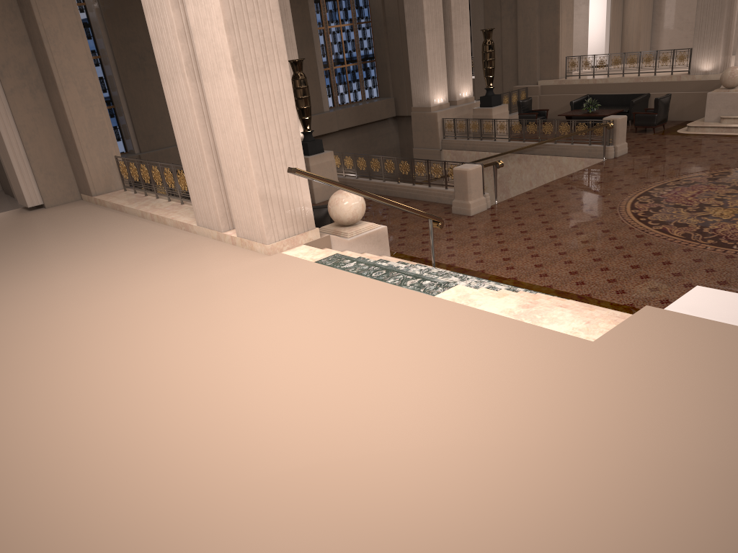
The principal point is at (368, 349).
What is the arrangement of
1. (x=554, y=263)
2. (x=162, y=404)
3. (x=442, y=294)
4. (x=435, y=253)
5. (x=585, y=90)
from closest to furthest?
(x=162, y=404) → (x=442, y=294) → (x=554, y=263) → (x=435, y=253) → (x=585, y=90)

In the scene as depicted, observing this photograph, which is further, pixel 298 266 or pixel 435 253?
pixel 435 253

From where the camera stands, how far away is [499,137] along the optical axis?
15.9 metres

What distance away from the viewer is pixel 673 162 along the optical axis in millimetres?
12881

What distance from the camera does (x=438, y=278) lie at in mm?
6434

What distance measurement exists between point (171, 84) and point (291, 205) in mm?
2074

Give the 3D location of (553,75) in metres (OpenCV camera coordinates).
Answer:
(5.63, -8.33, 19.34)

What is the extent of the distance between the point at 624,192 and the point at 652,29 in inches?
566

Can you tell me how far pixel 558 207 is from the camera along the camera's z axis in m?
11.0

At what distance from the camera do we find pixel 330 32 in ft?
74.8

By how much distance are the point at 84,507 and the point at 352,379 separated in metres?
1.87

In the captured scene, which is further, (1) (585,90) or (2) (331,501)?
(1) (585,90)

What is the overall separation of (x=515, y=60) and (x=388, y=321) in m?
17.8

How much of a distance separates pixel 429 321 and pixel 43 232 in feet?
24.4

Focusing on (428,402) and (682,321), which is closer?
(428,402)

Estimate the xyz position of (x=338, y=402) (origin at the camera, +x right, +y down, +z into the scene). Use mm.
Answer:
(-205, 354, 4246)

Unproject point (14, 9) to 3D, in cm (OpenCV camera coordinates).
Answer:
(-583, -560, 1043)

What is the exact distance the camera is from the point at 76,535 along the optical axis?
3.36 metres

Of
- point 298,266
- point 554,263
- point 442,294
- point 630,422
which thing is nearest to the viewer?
point 630,422

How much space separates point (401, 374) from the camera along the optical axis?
448cm

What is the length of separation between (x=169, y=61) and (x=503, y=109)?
11.3 meters

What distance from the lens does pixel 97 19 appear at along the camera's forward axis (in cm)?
1732

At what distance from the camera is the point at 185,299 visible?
6369 mm
